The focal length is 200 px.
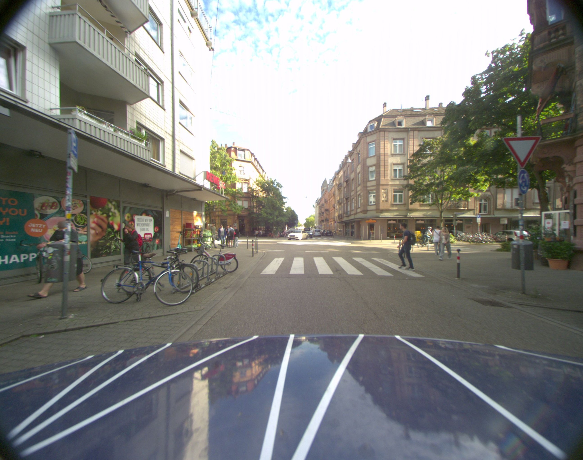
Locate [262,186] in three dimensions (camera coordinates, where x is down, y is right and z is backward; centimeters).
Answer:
(-957, -621, -4244)

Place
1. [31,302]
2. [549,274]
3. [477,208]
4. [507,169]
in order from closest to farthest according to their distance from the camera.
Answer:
[31,302] → [549,274] → [507,169] → [477,208]

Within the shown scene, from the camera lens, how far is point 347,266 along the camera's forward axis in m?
8.64

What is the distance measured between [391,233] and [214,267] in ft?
89.9

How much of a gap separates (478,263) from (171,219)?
14930 mm

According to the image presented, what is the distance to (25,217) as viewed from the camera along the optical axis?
17.4 ft

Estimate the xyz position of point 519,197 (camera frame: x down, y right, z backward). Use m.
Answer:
(-4.71, 30.66, -27.66)

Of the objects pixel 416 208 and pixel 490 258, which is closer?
pixel 490 258

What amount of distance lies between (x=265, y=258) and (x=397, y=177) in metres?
25.2

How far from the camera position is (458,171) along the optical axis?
13.6 metres

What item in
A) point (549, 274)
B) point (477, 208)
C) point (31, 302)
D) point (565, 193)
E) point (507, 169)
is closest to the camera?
point (31, 302)

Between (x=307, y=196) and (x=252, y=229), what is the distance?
1422 cm

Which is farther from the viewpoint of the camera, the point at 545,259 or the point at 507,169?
the point at 507,169

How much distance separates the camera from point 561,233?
8.82 metres

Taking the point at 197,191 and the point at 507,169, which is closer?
the point at 197,191

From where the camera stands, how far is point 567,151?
7.02 meters

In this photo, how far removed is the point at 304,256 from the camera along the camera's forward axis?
12.0m

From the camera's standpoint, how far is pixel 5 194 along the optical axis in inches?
193

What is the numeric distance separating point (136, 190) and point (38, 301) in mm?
5926

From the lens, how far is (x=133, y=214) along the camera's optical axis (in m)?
8.66

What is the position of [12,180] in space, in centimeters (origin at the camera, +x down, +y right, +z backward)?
(-128, -691, -505)

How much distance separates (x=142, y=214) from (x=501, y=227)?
129 ft

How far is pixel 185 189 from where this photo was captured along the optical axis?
10259 mm
